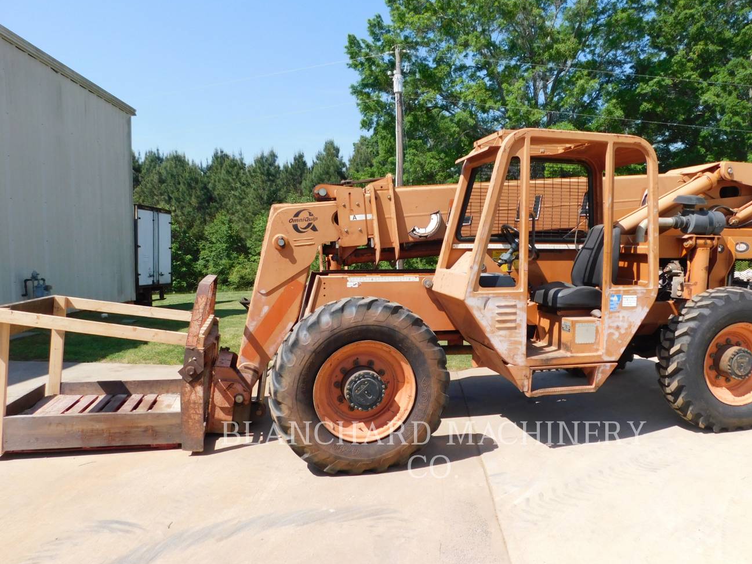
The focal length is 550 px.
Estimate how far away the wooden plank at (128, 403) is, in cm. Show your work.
Opposite edges: (117, 412), (143, 394)
Physical span ≈ 26.7 cm
Span in the image = √((143 - 117)² + (412 - 394)²) = 32 px
Depth = focal length × physical span / span in the image = 550 × 26.7 / 32 = 458.9 cm
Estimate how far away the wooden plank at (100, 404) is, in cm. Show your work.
Opposite edges: (90, 412), (110, 395)
Physical span ≈ 22.4 cm
Span in the image = √((110 - 90)² + (412 - 395)²) = 26 px
Depth = focal length × physical span / span in the image = 550 × 22.4 / 26 = 473.8 cm
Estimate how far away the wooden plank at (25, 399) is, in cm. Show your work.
Opposite edges: (6, 415), (45, 393)
Physical span ≈ 37.6 cm
Span in the image = √((45 - 6)² + (415 - 393)²) = 45 px
Depth = focal length × physical span / span in the image = 550 × 37.6 / 45 = 459.6 cm
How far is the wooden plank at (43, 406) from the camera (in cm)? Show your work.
Opposite edges: (27, 410), (64, 402)
Physical span ≈ 32.2 cm
Span in the image = √((64 - 27)² + (410 - 402)²) = 38 px
Depth = focal length × physical span / span in the image = 550 × 32.2 / 38 = 466.1 cm
